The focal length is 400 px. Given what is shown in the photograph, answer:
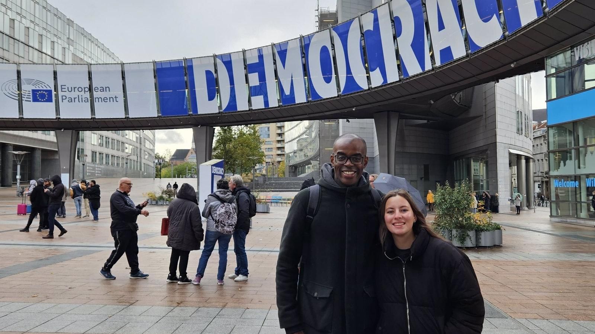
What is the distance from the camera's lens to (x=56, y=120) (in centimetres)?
3284

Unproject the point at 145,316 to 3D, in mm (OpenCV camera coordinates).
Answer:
(-1906, 1878, 5027)

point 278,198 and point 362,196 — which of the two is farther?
point 278,198

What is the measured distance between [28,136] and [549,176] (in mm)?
57914

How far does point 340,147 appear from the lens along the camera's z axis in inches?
91.2

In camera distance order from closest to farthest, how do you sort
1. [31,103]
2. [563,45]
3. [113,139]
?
[563,45]
[31,103]
[113,139]

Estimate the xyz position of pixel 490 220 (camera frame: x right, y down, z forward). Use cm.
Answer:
(556, 155, 1156)

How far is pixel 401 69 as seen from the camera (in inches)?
908

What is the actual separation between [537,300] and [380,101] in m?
21.5

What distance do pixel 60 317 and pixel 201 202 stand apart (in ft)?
38.8

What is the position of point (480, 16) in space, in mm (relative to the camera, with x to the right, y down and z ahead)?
(8472, -6993, 18578)

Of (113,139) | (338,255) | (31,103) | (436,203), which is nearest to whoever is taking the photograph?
(338,255)

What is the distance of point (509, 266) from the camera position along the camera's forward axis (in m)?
8.43

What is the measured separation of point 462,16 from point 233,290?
1857 centimetres

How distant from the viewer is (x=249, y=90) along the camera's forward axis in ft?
97.6

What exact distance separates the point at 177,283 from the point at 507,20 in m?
17.2

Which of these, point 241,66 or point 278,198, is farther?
point 278,198

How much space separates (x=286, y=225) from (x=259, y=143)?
6606 centimetres

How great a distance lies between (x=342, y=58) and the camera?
1012 inches

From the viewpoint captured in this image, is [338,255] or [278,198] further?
[278,198]

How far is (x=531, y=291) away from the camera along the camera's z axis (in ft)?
20.9

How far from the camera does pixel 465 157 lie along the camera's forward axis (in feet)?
127

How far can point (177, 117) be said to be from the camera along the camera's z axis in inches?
1270
